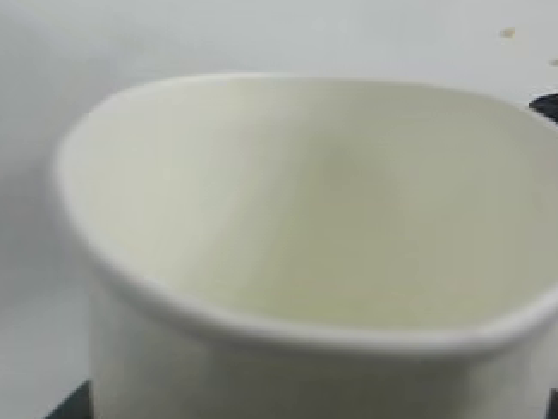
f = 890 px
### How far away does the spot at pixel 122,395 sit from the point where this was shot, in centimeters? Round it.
9 centimeters or so.

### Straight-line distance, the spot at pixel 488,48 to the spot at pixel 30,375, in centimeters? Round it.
The distance is about 25 centimeters.

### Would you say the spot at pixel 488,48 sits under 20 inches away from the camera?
yep

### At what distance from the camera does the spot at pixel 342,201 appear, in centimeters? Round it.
Estimated at 13 centimeters.

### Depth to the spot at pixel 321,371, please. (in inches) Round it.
3 inches, roughly.

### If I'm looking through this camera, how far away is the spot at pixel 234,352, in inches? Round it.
It's roughly 3 inches from the lens.

